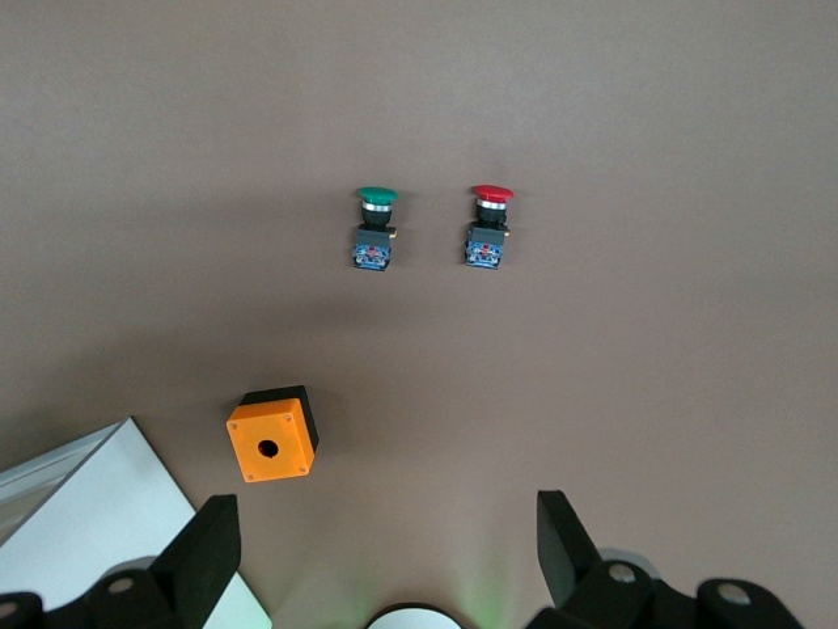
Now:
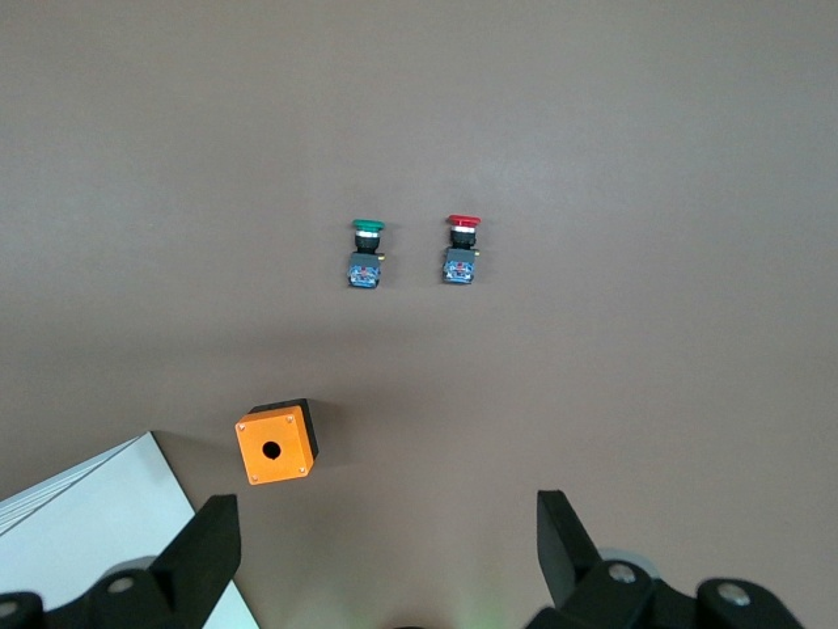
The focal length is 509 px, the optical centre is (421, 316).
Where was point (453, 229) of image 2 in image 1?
[480, 204]
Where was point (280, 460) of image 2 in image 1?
[279, 458]
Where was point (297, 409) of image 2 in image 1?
[296, 403]
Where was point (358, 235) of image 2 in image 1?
[365, 207]
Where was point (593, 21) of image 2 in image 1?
out of view
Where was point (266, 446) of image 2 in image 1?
[262, 444]
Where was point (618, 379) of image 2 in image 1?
[652, 373]
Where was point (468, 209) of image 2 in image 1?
[497, 176]
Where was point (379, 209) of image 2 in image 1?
[390, 173]
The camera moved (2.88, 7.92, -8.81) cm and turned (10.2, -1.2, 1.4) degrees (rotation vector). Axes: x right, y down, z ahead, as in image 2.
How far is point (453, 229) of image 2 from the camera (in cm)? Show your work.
In image 1: (480, 204)
Lens distortion: small
Corrected for the turn = (480, 204) rotated by (-10.2, 1.2, -1.4) degrees = (488, 295)
Disparity in y = 295 - 229 = 66 px
Pixels from centre = 295 - 316 = -21 px
Depth = (focal length * move down - pixels from centre * move ahead) / disparity = (509 * 7.92 - (-21) * (-8.81)) / 66 = (4031.28 - 185.01) / 66 = 3846.27 / 66 = 58.3 cm
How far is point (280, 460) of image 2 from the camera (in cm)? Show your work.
In image 1: (279, 458)
Lens distortion: small
Corrected for the turn = (279, 458) rotated by (-10.2, 1.2, -1.4) degrees = (286, 564)
Disparity in y = 564 - 460 = 104 px
Pixels from centre = 564 - 316 = 248 px
Depth = (focal length * move down - pixels from centre * move ahead) / disparity = (509 * 7.92 - 248 * (-8.81)) / 104 = (4031.28 - (-2184.88)) / 104 = 6216.16 / 104 = 59.8 cm
